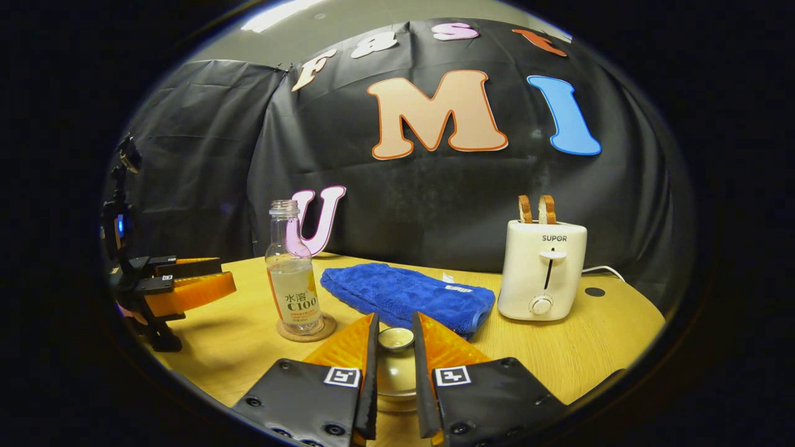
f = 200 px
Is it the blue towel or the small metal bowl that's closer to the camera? The small metal bowl.
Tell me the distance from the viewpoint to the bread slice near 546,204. 0.291 metres.
